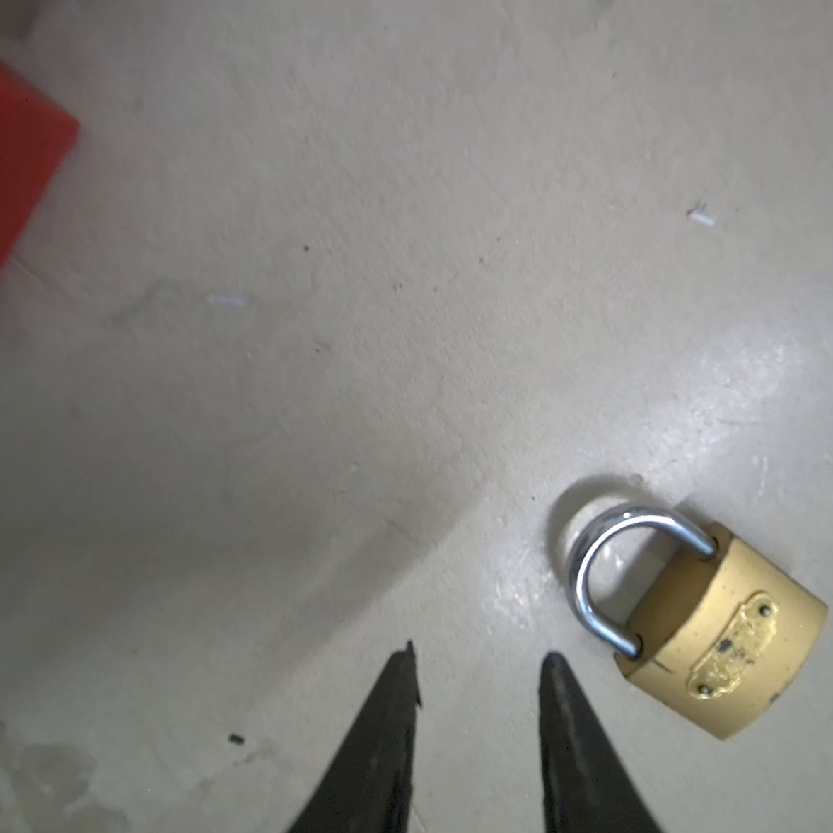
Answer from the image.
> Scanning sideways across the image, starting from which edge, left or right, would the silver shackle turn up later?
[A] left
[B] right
[A] left
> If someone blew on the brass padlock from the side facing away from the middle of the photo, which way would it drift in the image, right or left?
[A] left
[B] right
[A] left
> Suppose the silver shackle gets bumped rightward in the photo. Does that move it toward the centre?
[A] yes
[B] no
[B] no
